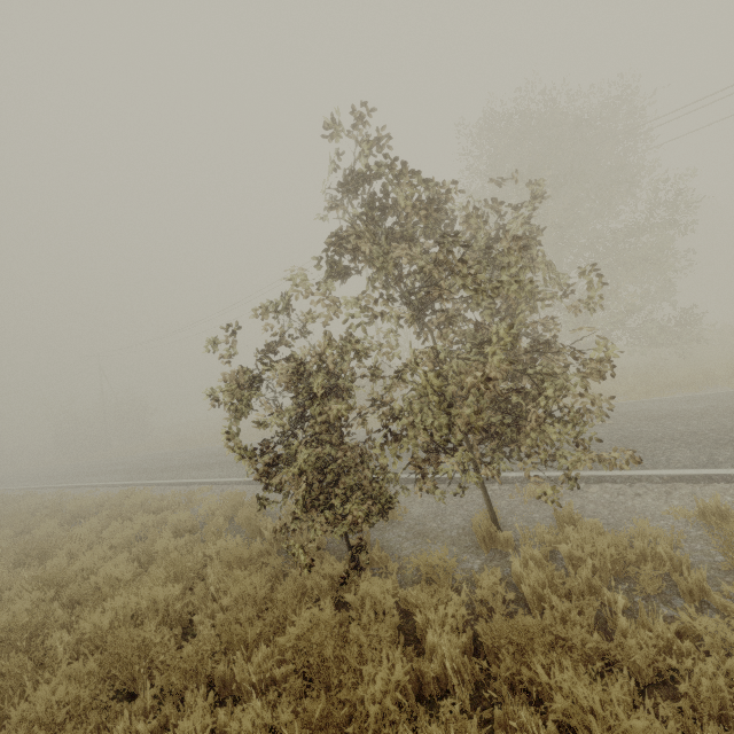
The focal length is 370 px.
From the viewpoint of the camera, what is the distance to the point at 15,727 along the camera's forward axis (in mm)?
3312

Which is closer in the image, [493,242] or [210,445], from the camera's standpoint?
[493,242]

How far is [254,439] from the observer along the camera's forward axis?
943 inches

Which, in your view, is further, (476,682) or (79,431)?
(79,431)

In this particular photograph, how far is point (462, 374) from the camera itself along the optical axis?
4871 millimetres

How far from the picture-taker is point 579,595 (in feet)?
12.4

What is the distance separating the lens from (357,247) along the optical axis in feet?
15.1

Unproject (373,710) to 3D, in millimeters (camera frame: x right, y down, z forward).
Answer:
(45, 2470, 2639)

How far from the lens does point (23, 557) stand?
324 inches

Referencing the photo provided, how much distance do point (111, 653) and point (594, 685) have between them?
4.99 m

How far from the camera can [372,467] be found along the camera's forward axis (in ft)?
16.1

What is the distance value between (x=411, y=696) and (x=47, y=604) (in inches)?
241

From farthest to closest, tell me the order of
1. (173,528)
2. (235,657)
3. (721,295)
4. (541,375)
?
(721,295) > (173,528) > (541,375) > (235,657)

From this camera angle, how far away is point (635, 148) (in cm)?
1689

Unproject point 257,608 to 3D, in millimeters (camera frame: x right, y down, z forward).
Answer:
(-1441, 3176, 4828)

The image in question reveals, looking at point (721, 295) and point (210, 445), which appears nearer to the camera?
point (210, 445)

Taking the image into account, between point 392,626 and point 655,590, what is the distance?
2.71 meters

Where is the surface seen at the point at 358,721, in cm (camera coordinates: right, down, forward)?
(-6, 260, 269)

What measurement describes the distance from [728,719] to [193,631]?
18.5 feet

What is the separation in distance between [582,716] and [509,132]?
60.0 feet

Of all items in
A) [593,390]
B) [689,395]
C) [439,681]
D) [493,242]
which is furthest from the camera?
[593,390]
